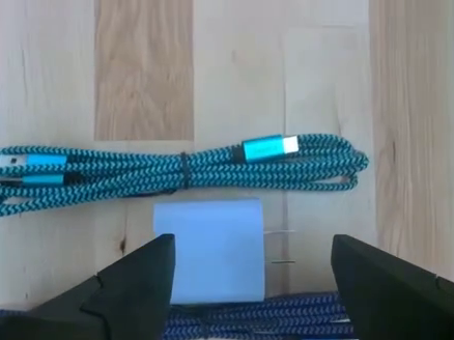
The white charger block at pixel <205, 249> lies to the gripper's left.
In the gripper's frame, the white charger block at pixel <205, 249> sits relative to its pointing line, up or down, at 0.5 in down.
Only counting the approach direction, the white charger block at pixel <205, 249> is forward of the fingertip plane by 0.7 in.
